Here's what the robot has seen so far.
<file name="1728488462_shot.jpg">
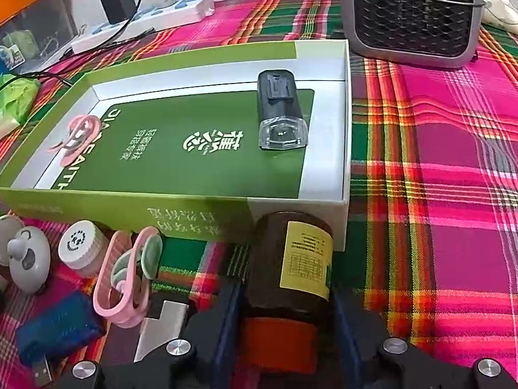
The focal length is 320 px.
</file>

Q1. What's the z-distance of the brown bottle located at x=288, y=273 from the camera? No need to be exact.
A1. approx. 103 millimeters

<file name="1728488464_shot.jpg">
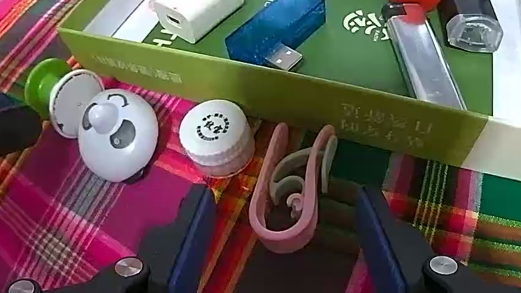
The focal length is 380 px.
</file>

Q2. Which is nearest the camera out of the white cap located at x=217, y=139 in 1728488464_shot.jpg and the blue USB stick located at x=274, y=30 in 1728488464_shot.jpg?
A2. the white cap

